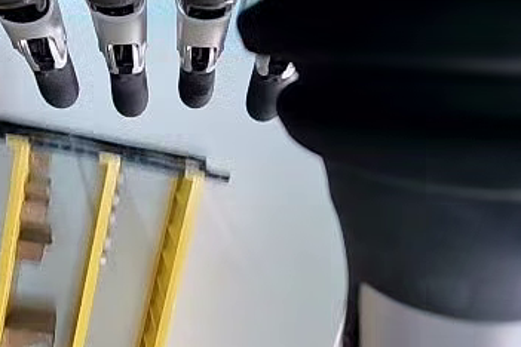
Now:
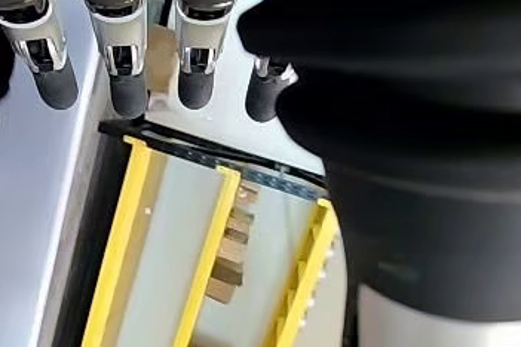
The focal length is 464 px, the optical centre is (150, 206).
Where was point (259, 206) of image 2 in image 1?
[53, 171]
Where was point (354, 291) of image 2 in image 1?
on the gripper
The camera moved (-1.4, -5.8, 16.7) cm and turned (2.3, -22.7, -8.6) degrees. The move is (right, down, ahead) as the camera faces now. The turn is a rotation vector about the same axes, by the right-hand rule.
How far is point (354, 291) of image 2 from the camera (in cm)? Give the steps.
In image 1: it moves with the camera, so can't triangulate
Estimated depth: about 8.5 cm
